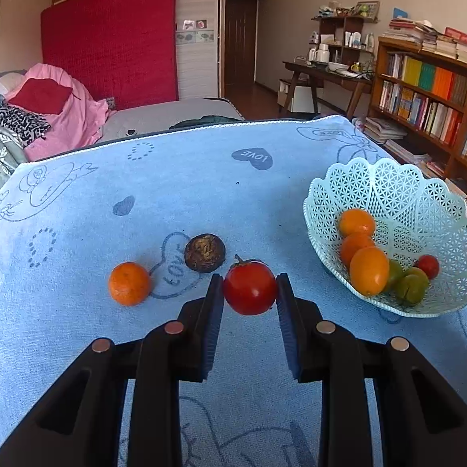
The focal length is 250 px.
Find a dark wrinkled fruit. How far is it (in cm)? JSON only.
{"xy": [204, 254], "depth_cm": 22.3}
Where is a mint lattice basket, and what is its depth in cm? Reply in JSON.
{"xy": [420, 218], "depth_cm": 26.5}
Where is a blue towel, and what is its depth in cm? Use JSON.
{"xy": [266, 160], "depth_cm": 39.0}
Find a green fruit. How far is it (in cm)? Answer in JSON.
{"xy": [411, 288], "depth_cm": 17.3}
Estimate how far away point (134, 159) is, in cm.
39.0
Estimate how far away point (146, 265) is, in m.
0.233
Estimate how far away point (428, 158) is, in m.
1.302
